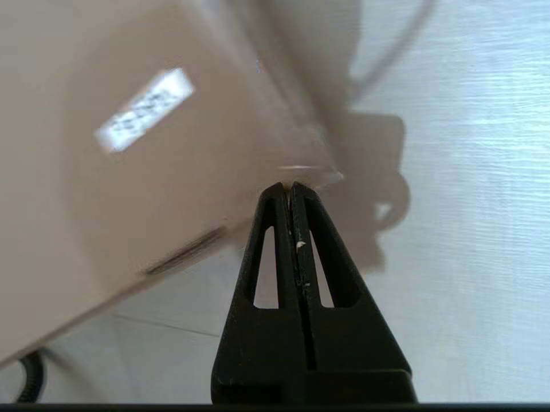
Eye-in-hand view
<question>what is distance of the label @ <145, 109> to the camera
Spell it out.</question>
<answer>Twenty-one centimetres.</answer>
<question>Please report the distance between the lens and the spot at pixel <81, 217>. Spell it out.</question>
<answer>Twenty-six centimetres.</answer>
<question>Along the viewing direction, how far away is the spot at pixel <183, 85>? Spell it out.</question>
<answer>Twenty centimetres.</answer>
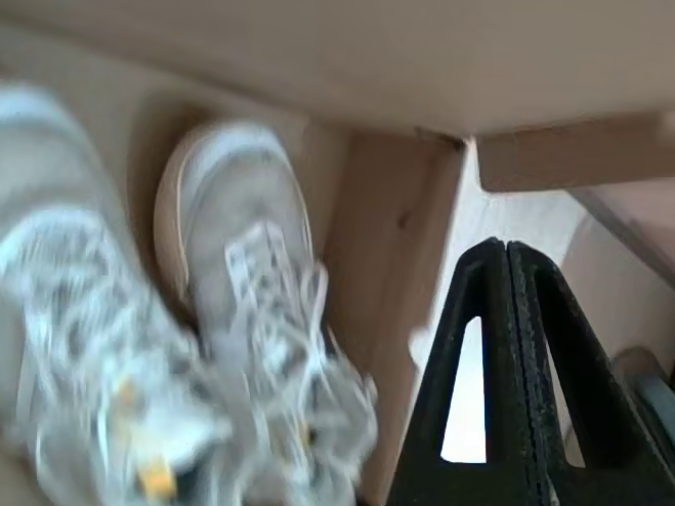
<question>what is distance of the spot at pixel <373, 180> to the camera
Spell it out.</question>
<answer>Forty-nine centimetres.</answer>
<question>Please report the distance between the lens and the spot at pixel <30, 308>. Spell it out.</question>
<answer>Thirty-five centimetres.</answer>
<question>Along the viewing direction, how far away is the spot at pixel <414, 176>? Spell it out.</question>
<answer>Forty-seven centimetres.</answer>
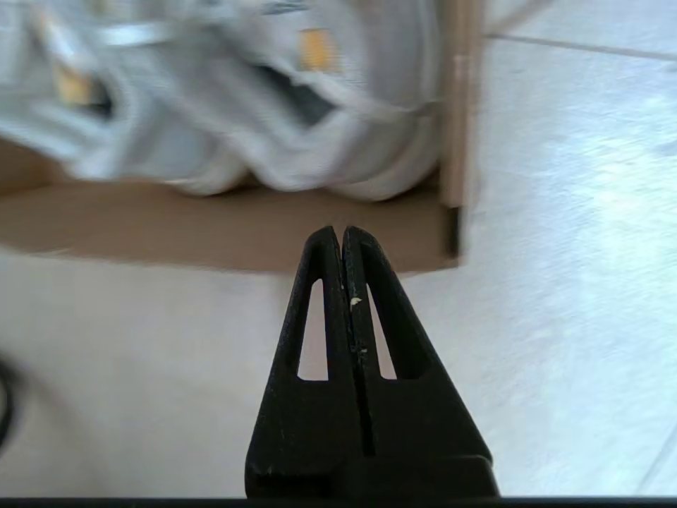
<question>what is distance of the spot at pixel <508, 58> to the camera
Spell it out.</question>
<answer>Twenty-four centimetres.</answer>
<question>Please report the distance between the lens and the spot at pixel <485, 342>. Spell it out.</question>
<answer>Thirty centimetres.</answer>
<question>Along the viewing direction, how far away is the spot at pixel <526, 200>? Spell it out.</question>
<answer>Twenty-six centimetres.</answer>
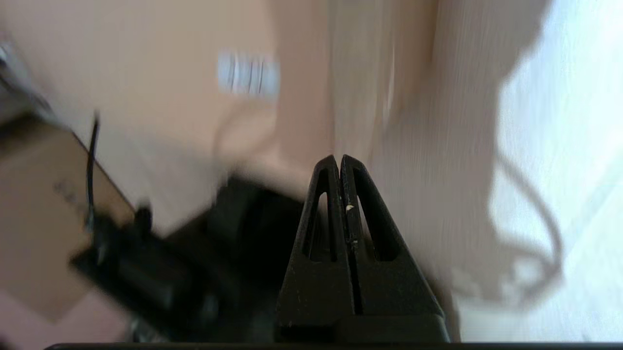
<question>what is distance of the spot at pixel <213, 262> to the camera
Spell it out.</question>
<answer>Thirty-three centimetres.</answer>
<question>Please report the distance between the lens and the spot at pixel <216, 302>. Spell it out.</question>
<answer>Thirty centimetres.</answer>
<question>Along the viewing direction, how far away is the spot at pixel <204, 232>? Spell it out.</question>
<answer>Thirty-seven centimetres.</answer>
